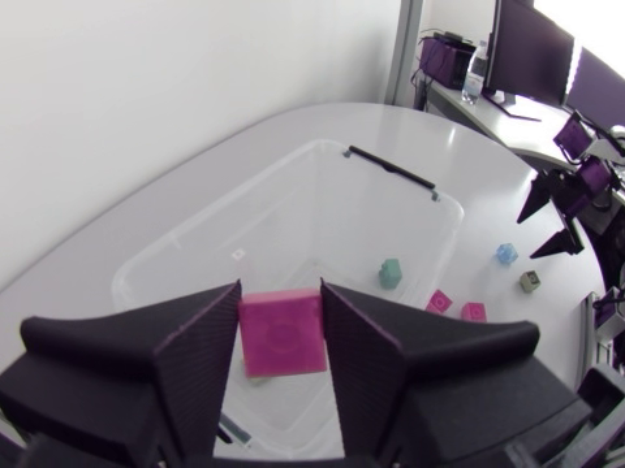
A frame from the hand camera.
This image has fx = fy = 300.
- the point at (248, 159) z-depth: 59.9 centimetres.
- farther of the point at (365, 135) and the point at (313, 217): The point at (365, 135).
- measured depth of the point at (98, 289): 35.1 centimetres.
- distance camera to the point at (453, 312): 39.0 centimetres.
- depth reading for the point at (190, 135): 56.9 centimetres.
- measured depth of the point at (341, 256): 41.3 centimetres.
